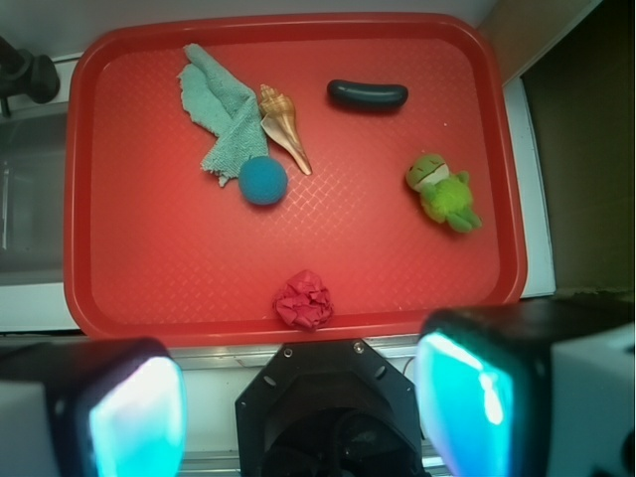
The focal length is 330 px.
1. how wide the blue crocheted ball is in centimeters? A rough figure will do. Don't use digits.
four centimetres
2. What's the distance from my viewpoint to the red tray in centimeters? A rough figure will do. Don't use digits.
twenty-eight centimetres
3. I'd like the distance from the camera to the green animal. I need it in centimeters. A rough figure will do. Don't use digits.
twenty-seven centimetres
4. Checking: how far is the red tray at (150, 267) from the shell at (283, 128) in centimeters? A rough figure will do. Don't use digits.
seventeen centimetres
